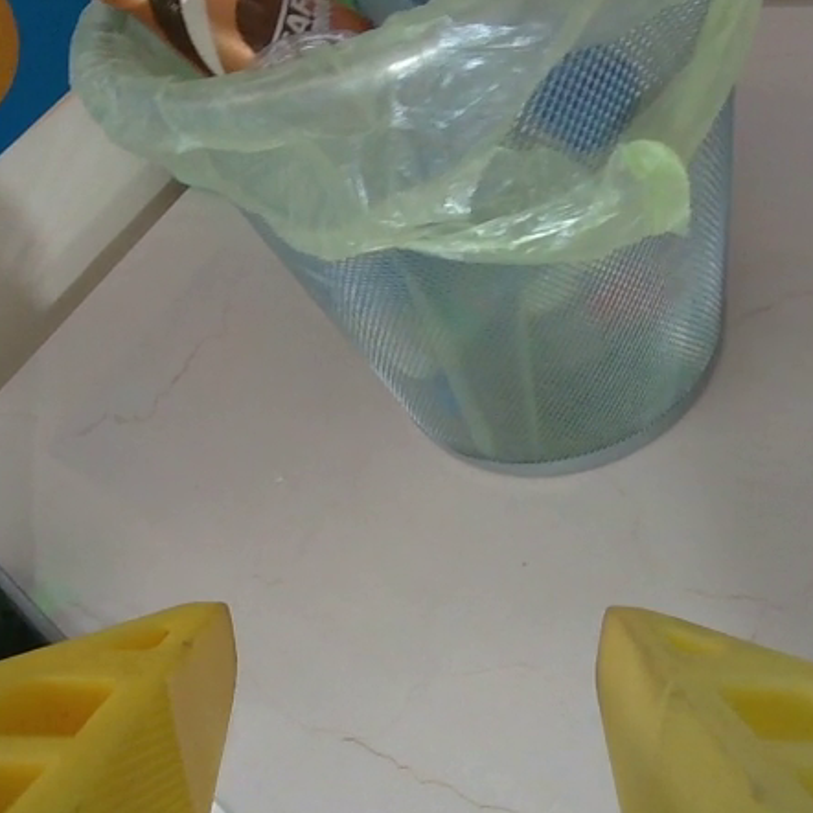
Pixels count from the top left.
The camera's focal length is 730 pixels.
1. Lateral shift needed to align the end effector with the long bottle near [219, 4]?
Left by 77 mm
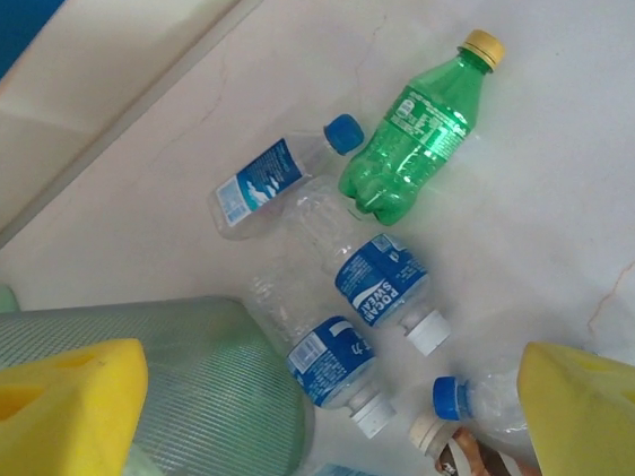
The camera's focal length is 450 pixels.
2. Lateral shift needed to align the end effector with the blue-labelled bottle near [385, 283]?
Right by 40 mm
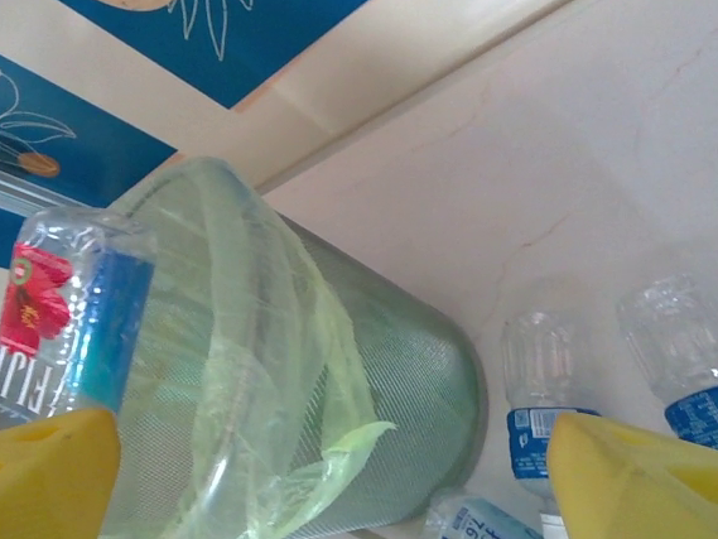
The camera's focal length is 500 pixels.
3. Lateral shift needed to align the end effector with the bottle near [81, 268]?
Left by 113 mm
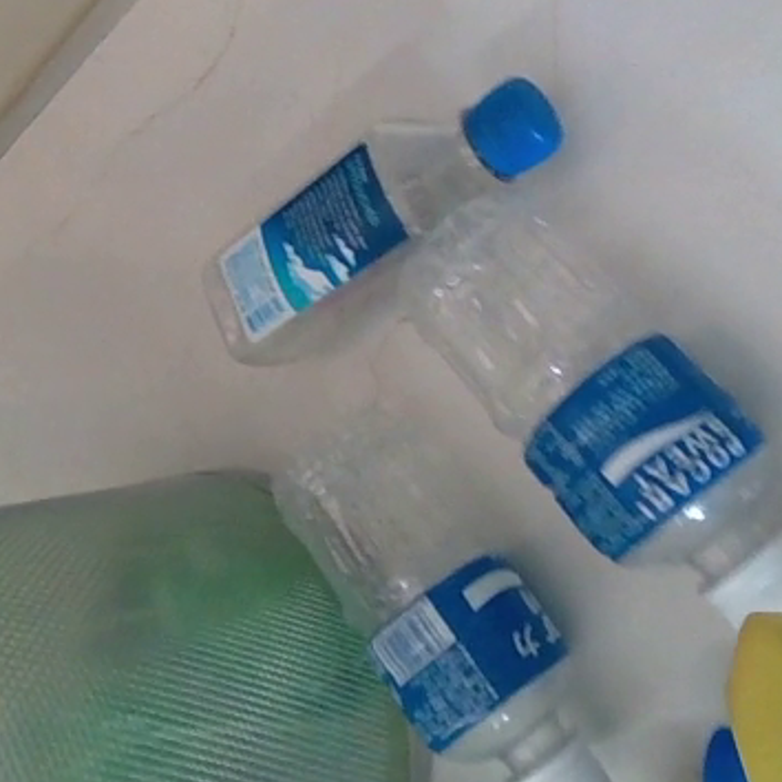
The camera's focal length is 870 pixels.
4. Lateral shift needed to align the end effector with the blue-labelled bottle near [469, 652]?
Right by 40 mm
